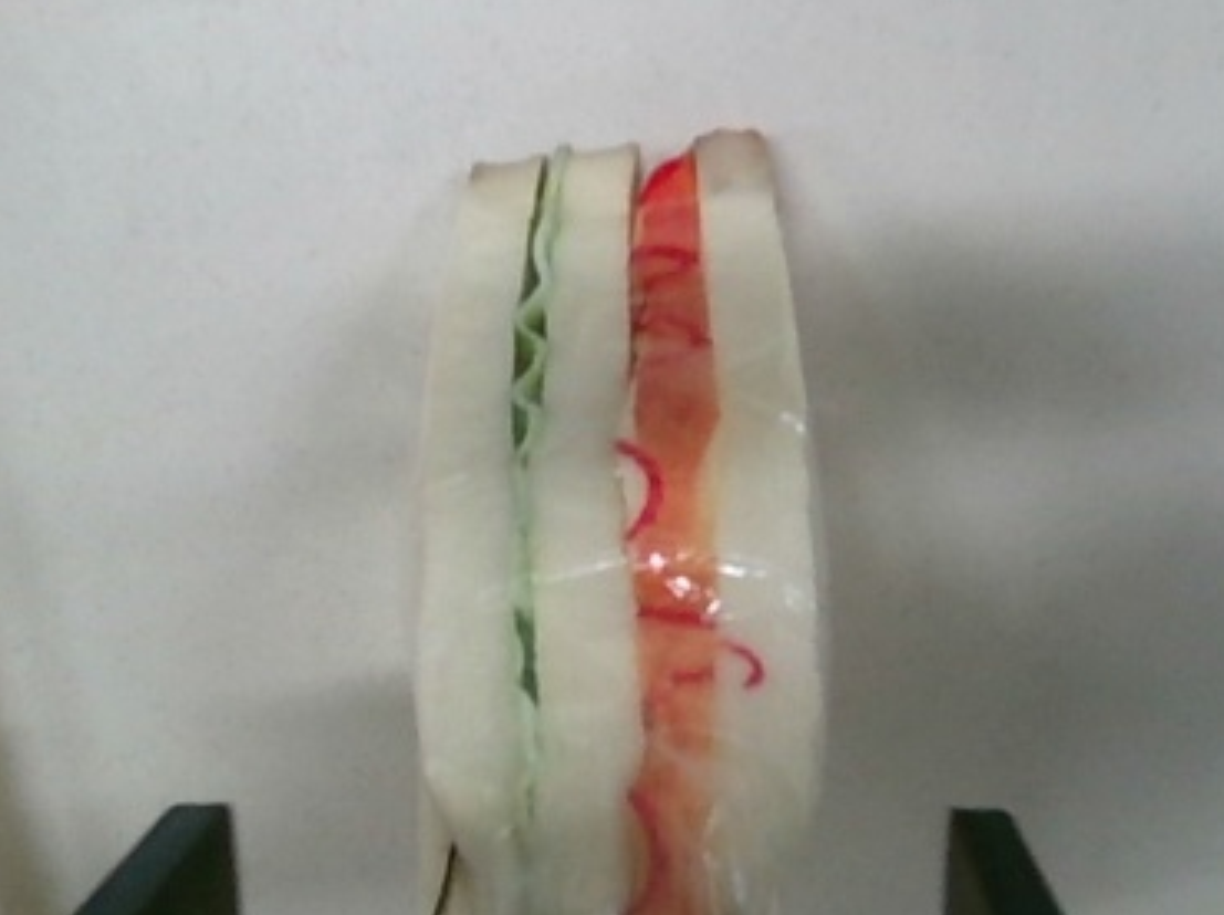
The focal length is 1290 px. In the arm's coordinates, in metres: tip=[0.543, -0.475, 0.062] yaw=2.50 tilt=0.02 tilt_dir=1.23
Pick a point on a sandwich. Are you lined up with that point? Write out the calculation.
Sandwich: at (621, 608)
Spot straight below the gripper: (600, 833)
Error right in the picture: about 0.004 m
Error up in the picture: about 0.033 m
Picture right, in the arm's axes = (cos(yaw), sin(yaw)) = (cos(2.50), sin(2.50)) = (-0.801, 0.598)
Picture up, in the arm's axes = (-sin(yaw), cos(yaw)) = (-0.598, -0.801)
Move = error right * picture right + error up * picture up = 0.004 * (-0.801, 0.598) + 0.033 * (-0.598, -0.801) = (-0.023, -0.024) m
New position = tip + move = (0.543, -0.475) + (-0.023, -0.024) = (0.520, -0.499) m
Length of the move = sqrt((-0.023)^2 + (-0.024)^2) = 0.033 m
Lined up (within 0.02 m)? 0.033 >= 0.02, so no
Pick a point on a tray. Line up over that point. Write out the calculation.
Tray: at (1219, 111)
Spot straight below the gripper: (600, 833)
Error right in the picture: about 0.097 m
Error up in the picture: about 0.092 m
Picture right, in the arm's axes = (cos(yaw), sin(yaw)) = (cos(2.50), sin(2.50)) = (-0.801, 0.598)
Picture up, in the arm's axes = (-sin(yaw), cos(yaw)) = (-0.598, -0.801)
Move = error right * picture right + error up * picture up = 0.097 * (-0.801, 0.598) + 0.092 * (-0.598, -0.801) = (-0.133, -0.016) m
New position = tip + move = (0.543, -0.475) + (-0.133, -0.016) = (0.410, -0.491) m
Length of the move = sqrt((-0.133)^2 + (-0.016)^2) = 0.134 m
Lined up before moving (within 0.02 m)? 0.134 >= 0.02, so no
